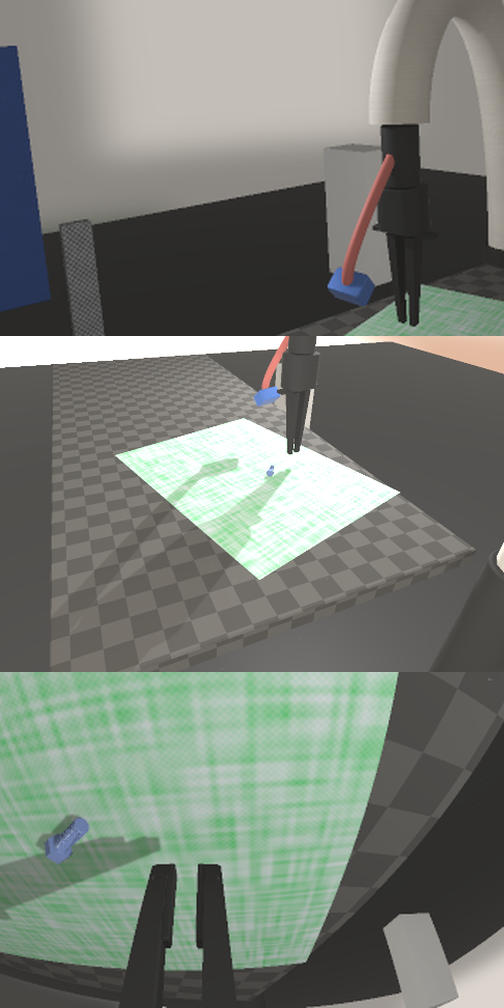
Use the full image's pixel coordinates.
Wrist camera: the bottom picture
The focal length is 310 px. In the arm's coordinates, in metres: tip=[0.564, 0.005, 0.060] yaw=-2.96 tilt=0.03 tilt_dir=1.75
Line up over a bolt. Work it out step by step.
Bolt: at (66, 840)
Spot straight below the gripper: (190, 822)
Gap right in the picture ≈ -0.057 m
Gap up in the picture ≈ -0.002 m
Picture right, in the arm's axes = (cos(yaw), sin(yaw)) = (cos(-2.96), sin(-2.96)) = (-0.984, -0.181)
Picture up, in the arm's axes = (-sin(yaw), cos(yaw)) = (0.181, -0.984)
Move = gap right × picture right + gap up × picture up = -0.057 × (-0.984, -0.181) + (-0.002) × (0.181, -0.984) = (0.056, 0.012) m
New position = tip + move = (0.564, 0.005) + (0.056, 0.012) = (0.620, 0.017) m
Length of the move = √(0.056² + 0.012²) = 0.057 m
Lined up to begin with (within 0.02 m)? 0.057 ≥ 0.02, so no
